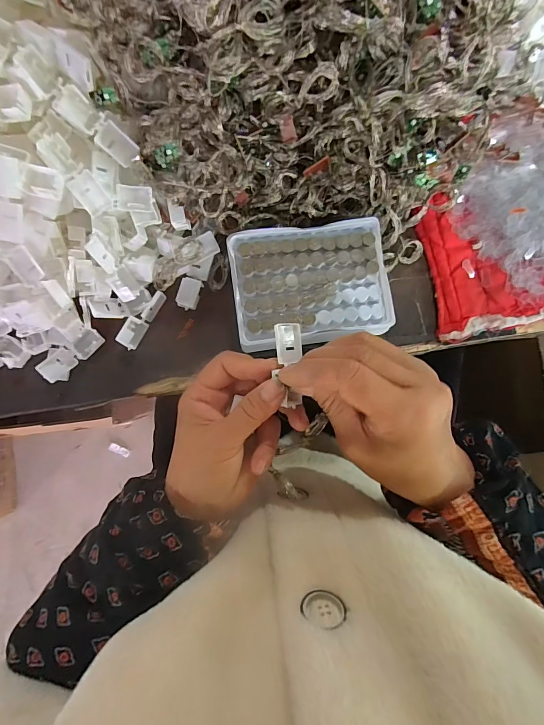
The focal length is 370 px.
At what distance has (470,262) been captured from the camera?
1.154ft

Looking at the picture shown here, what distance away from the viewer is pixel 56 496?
3.304ft

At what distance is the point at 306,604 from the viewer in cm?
21.0

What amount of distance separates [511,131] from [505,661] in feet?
1.394

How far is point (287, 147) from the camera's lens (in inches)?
11.03

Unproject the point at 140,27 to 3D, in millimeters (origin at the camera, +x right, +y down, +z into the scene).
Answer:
(-90, -229, 252)

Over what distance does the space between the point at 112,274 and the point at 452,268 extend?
29.9 cm

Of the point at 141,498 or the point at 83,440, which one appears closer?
the point at 141,498

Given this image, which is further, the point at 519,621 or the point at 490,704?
the point at 519,621

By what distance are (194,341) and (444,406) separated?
21.0 centimetres

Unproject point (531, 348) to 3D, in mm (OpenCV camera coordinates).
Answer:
(549, -31, 803)

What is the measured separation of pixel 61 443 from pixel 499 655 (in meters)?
1.057

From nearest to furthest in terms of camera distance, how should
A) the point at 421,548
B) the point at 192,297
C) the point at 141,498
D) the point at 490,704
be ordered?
the point at 490,704 < the point at 421,548 < the point at 141,498 < the point at 192,297

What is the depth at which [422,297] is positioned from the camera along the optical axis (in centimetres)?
35.1

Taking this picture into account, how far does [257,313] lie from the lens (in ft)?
1.006

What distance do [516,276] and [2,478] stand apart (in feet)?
3.729

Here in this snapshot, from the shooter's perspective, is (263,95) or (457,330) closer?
(263,95)

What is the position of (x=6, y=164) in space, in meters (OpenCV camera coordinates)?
(-0.175, -0.130, 0.240)

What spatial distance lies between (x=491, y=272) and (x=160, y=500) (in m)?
0.351

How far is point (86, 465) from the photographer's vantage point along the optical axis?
1.016 meters

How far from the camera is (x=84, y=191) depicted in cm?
26.5

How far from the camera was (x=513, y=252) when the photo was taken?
0.353 metres

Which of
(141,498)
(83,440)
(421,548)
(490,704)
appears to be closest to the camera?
(490,704)
